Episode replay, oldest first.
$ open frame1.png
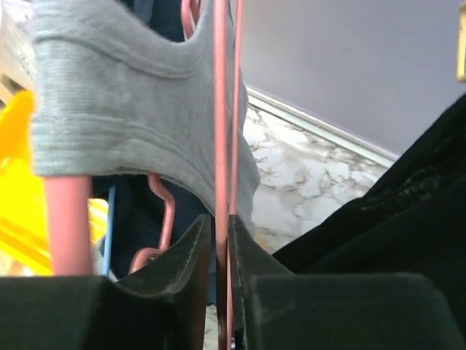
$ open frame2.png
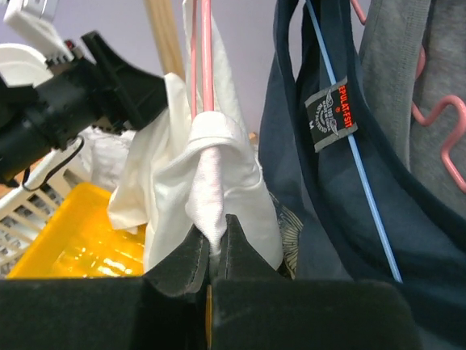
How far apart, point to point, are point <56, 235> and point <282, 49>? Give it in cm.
45 cm
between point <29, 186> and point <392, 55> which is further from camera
Point <29, 186>
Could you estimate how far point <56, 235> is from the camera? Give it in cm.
50 cm
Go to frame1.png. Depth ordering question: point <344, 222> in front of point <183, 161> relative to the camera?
No
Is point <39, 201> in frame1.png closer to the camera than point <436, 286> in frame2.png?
No
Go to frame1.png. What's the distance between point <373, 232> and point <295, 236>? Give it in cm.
36 cm
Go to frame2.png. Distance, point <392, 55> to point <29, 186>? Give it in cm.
44 cm
